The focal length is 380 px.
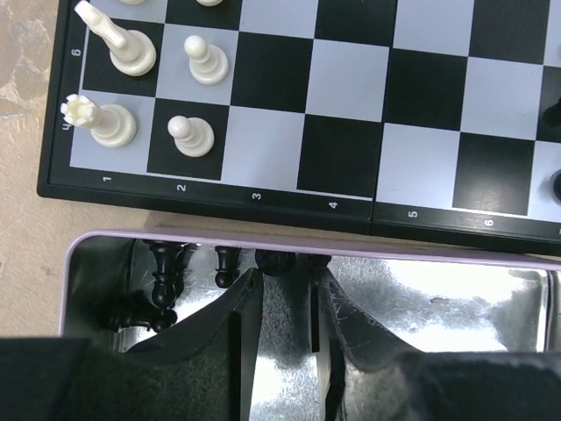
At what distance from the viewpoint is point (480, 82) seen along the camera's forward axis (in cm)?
14.9

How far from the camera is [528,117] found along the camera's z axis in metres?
0.147

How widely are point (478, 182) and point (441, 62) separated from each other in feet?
0.171

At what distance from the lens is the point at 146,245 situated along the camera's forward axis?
17.2 cm

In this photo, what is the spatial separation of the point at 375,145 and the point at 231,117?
0.060 m

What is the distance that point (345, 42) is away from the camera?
0.155 m

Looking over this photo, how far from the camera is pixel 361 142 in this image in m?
0.153

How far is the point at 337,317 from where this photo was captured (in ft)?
0.313

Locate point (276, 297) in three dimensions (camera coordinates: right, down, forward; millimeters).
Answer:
(-1, 39, 168)

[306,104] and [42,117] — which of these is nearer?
[306,104]

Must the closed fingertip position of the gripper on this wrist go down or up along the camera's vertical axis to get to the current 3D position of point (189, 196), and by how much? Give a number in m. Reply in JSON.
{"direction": "up", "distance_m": 0.032}

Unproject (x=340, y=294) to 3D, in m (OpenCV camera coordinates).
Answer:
(0.019, 0.026, 0.116)

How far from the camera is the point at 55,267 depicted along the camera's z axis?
181 millimetres

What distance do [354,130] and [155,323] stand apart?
11.7 centimetres

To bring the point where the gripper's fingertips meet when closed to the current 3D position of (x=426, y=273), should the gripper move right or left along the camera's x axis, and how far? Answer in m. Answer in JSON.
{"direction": "right", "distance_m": 0.061}

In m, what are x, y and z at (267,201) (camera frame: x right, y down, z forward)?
(-0.005, -0.004, 0.156)

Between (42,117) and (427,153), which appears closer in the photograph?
(427,153)

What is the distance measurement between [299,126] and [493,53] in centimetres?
8.7

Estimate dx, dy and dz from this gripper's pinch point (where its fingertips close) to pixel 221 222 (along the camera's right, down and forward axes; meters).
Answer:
(-0.030, -0.021, 0.022)

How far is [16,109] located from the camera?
0.185 meters

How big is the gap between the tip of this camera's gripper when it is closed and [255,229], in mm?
29

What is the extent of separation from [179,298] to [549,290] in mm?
165

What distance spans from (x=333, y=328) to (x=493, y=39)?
13.9 cm

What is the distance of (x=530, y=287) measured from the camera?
0.158 m

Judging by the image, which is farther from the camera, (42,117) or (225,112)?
(42,117)
